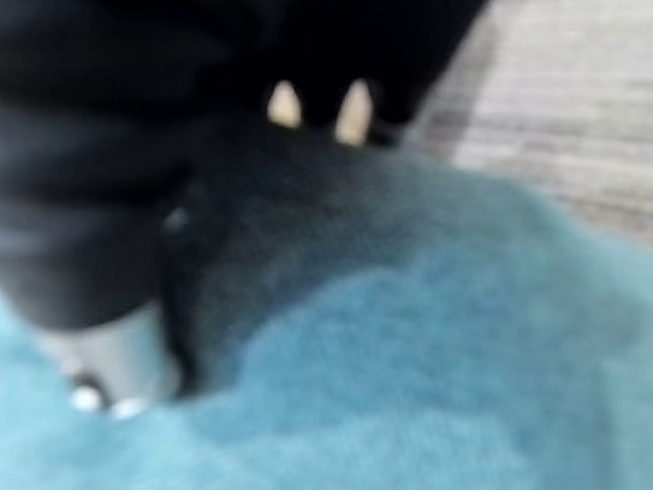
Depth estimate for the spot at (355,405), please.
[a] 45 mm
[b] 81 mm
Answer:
b
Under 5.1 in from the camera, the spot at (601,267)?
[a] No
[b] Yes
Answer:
b
